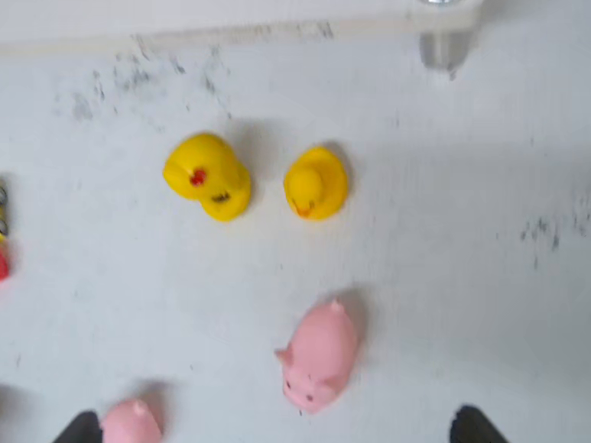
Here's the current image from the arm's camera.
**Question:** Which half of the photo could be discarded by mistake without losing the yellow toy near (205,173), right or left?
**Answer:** Right

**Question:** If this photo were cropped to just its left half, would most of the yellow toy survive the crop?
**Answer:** Yes

